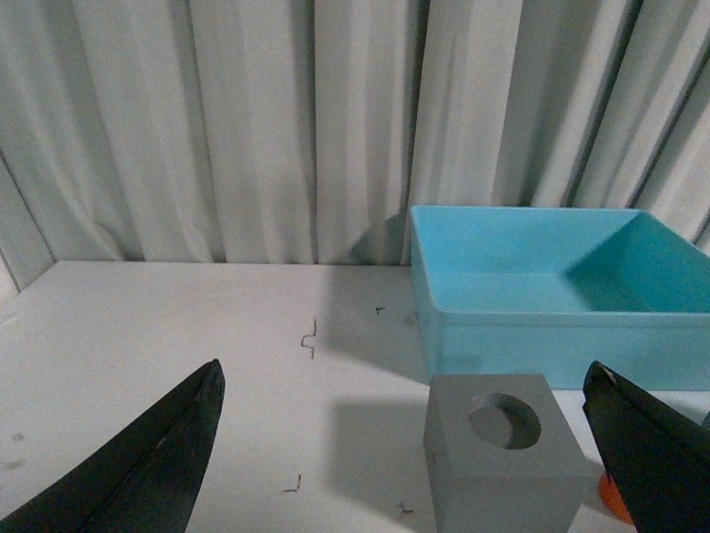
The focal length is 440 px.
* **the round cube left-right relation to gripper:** Right.
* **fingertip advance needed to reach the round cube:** 101 millimeters.
